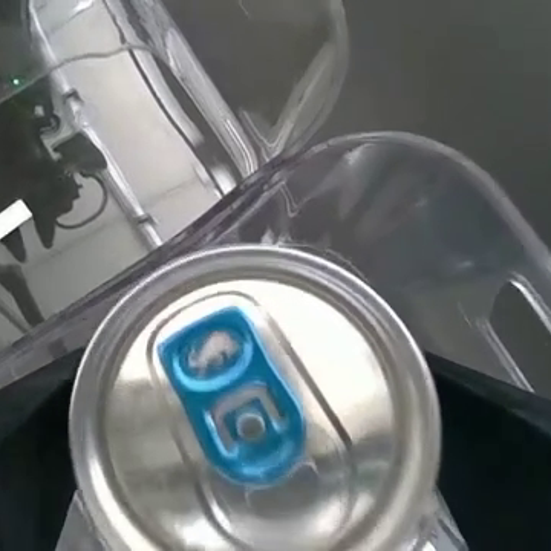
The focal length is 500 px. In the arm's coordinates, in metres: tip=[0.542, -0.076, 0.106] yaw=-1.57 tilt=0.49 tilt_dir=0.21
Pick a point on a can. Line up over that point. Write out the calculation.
Can: pixel (248, 401)
Where the gripper would land: (254, 364)
Offset right in the image: about -0.001 m
Offset up in the image: about -0.004 m
Image right, in the arm's axes = (cos(yaw), sin(yaw)) = (cos(-1.57), sin(-1.57)) = (0.001, -1.000)
Image up, in the arm's axes = (-sin(yaw), cos(yaw)) = (1.000, 0.001)
Move = offset right * image right + offset up * image up = -0.001 * (0.001, -1.000) + (-0.004) * (1.000, 0.001) = (-0.004, 0.001) m
Target = tip + move = (0.542, -0.076) + (-0.004, 0.001) = (0.538, -0.075) m
Length of the move = sqrt((-0.004)^2 + 0.001^2) = 0.004 m
Already lined up (within 0.02 m)? 0.004 < 0.02, so yes
